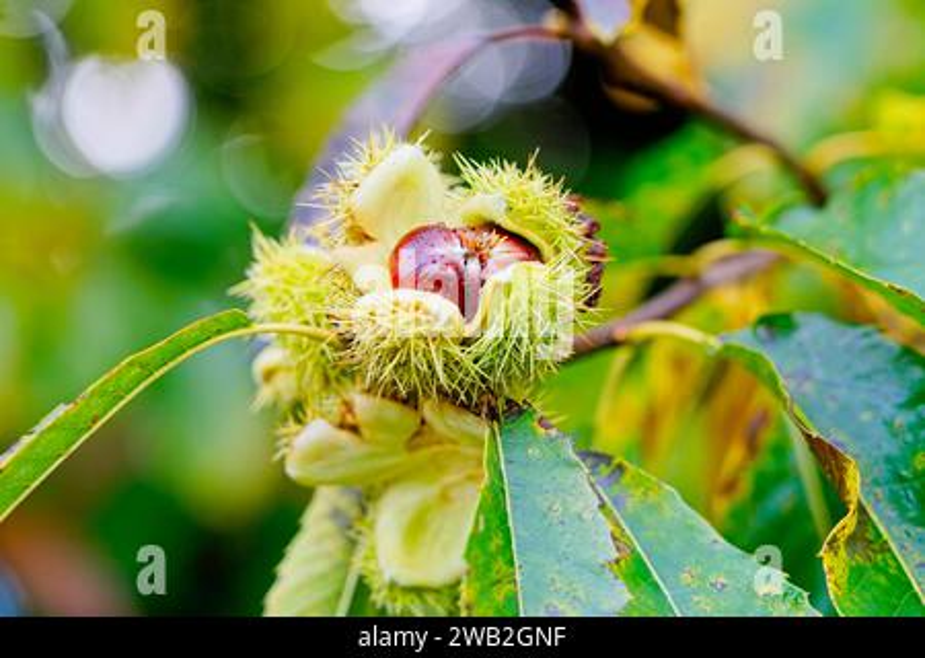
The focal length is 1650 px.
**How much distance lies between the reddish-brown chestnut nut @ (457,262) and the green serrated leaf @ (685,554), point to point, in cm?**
My estimate is 6.2 centimeters.

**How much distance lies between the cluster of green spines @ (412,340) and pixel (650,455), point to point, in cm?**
My estimate is 15.7 centimeters.

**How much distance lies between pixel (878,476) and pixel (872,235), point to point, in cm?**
My estimate is 5.8 centimeters.

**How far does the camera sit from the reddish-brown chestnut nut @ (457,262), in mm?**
Roughly 268 millimeters.

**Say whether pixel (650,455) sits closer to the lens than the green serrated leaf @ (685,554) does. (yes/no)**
No.

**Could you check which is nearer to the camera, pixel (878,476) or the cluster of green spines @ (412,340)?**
The nearer one is the cluster of green spines @ (412,340).

